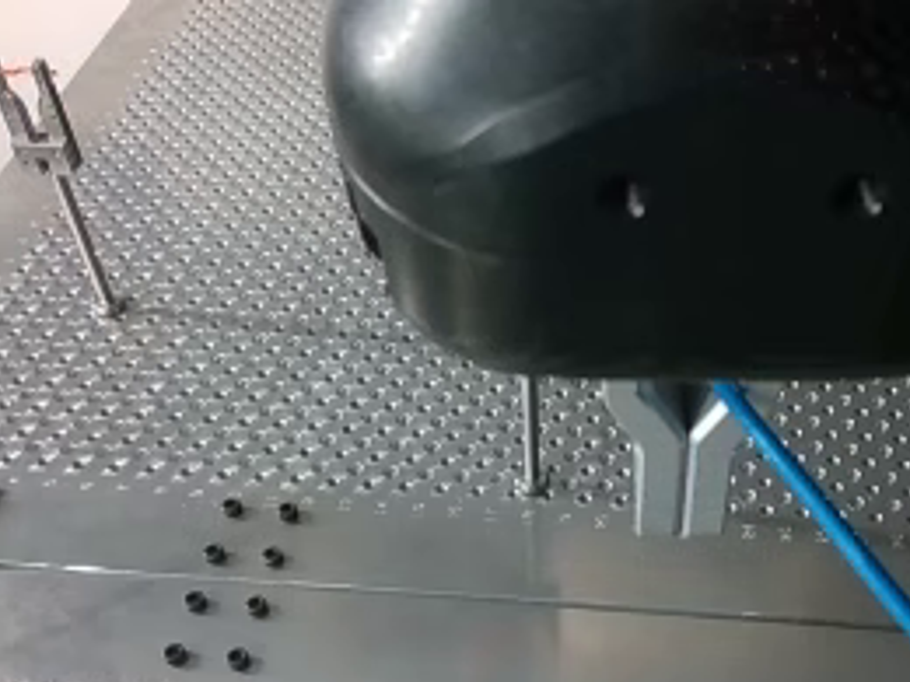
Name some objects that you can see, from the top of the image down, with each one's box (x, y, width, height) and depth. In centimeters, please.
- metal post: [52, 175, 70, 140]; 65.3 cm
- metal post: [518, 374, 28, 123]; 59.5 cm

